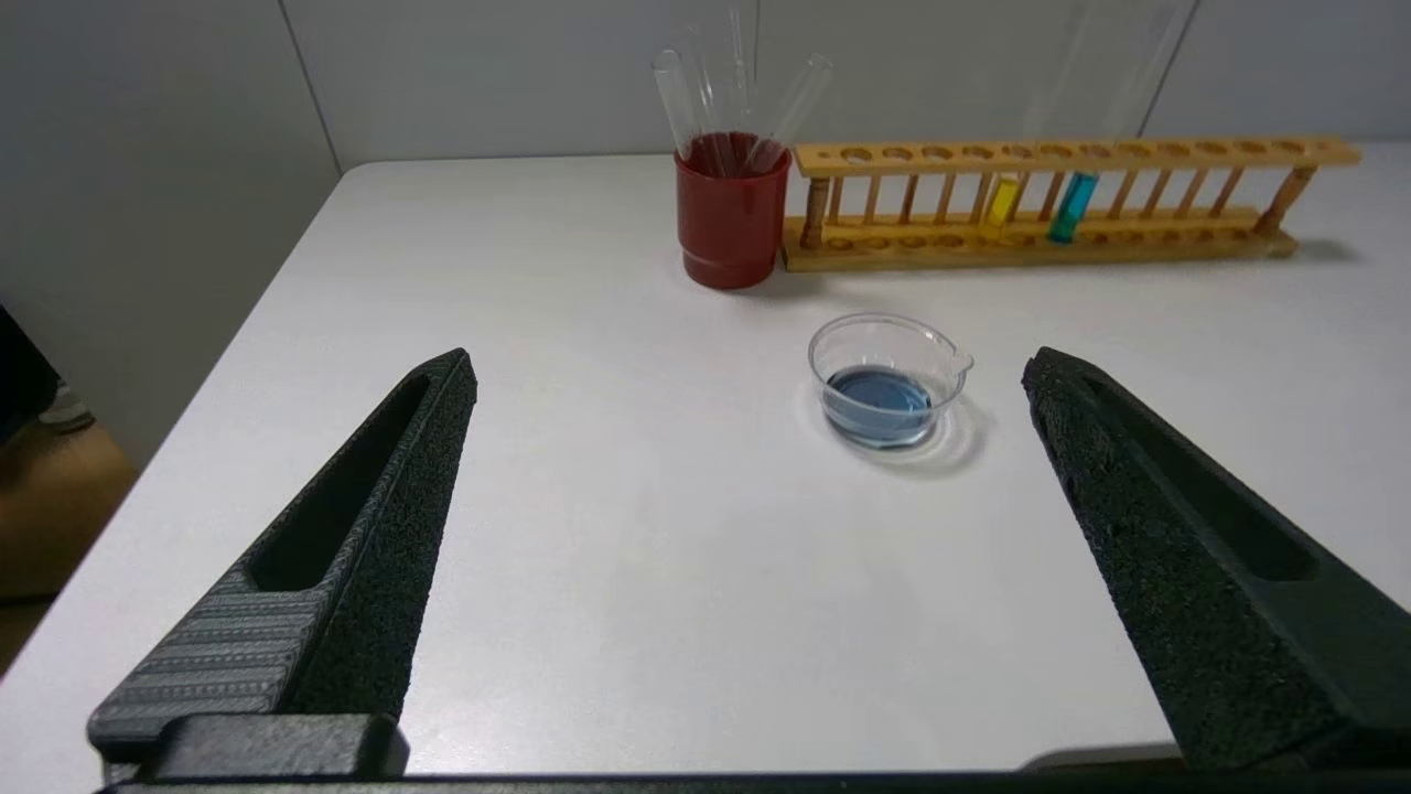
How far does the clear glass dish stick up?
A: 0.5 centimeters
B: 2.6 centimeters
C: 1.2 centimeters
B
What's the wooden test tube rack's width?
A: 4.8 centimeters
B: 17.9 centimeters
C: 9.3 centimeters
C
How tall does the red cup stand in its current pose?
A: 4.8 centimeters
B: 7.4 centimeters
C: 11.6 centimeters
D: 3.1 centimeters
B
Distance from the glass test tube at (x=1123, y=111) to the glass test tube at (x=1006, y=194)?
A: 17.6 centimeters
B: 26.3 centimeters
B
